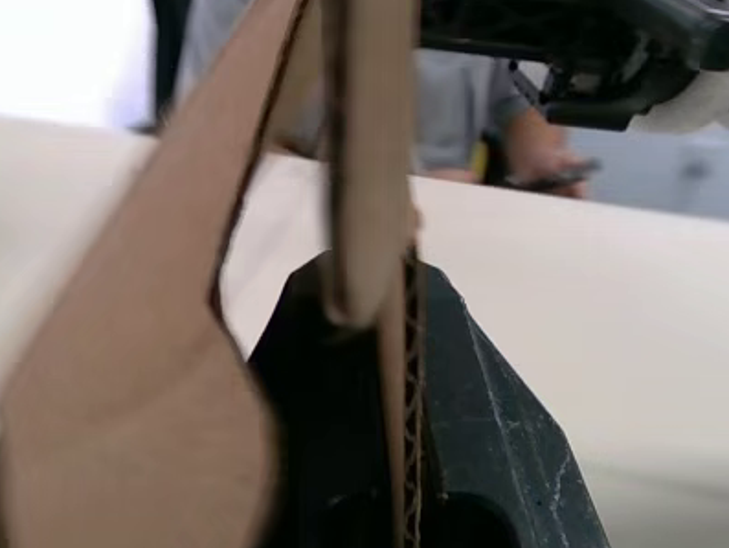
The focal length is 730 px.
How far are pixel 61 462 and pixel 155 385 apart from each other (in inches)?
0.47

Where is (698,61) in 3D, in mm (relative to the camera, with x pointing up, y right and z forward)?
(48, 76, 169)

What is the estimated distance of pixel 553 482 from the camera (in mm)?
66

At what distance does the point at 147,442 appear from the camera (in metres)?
0.071

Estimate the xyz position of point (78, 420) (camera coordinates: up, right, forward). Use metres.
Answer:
(-0.015, -0.030, 0.074)

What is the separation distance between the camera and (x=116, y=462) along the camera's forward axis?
71mm

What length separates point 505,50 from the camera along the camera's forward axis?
0.206 meters

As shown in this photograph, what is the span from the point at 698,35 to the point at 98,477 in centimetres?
15.7

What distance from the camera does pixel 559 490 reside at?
65 mm

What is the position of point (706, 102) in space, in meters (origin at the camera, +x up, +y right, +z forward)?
(0.049, 0.096, 0.212)

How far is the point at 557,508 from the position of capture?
0.064m

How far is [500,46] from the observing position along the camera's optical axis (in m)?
0.205

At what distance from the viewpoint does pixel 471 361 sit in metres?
0.074

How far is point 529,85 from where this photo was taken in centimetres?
22.5

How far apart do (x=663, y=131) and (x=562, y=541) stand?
0.190 metres
